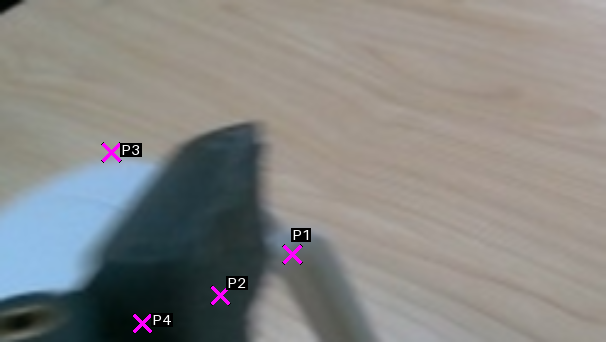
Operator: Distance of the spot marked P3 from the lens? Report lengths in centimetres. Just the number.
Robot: 39.5
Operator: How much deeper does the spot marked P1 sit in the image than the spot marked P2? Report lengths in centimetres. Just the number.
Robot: 12.2
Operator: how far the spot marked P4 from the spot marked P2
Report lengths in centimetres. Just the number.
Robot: 1.1
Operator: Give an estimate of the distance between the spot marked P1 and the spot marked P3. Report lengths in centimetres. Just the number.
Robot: 21.5
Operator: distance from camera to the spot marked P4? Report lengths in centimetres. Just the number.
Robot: 7.3
